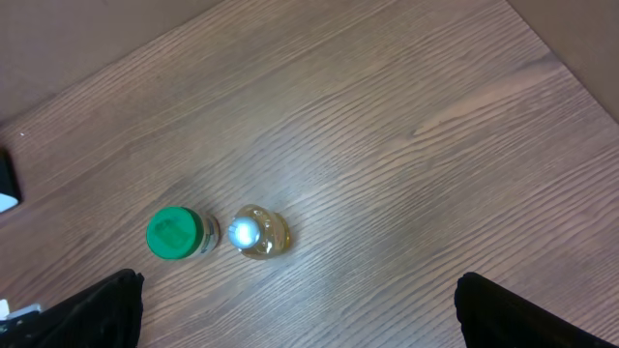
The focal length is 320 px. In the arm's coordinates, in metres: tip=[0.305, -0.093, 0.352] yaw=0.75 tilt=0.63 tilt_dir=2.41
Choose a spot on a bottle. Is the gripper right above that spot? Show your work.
Bottle: pixel (258, 233)
Spot straight below the gripper: (323, 247)
Gap right in the image ≈ -0.074 m
Gap up in the image ≈ 0.019 m
Image right, in the arm's axes = (cos(yaw), sin(yaw)) = (cos(0.75), sin(0.75)) = (0.732, 0.682)
Image up, in the arm's axes = (-sin(yaw), cos(yaw)) = (-0.682, 0.732)
Move = gap right × image right + gap up × image up = -0.074 × (0.732, 0.682) + 0.019 × (-0.682, 0.732) = (-0.067, -0.037) m
Target = tip + move = (0.305, -0.093) + (-0.067, -0.037) = (0.238, -0.130) m
Distance to move = √((-0.067)² + (-0.037)²) = 0.077 m
Lined up (within 0.02 m)? 0.077 ≥ 0.02, so no
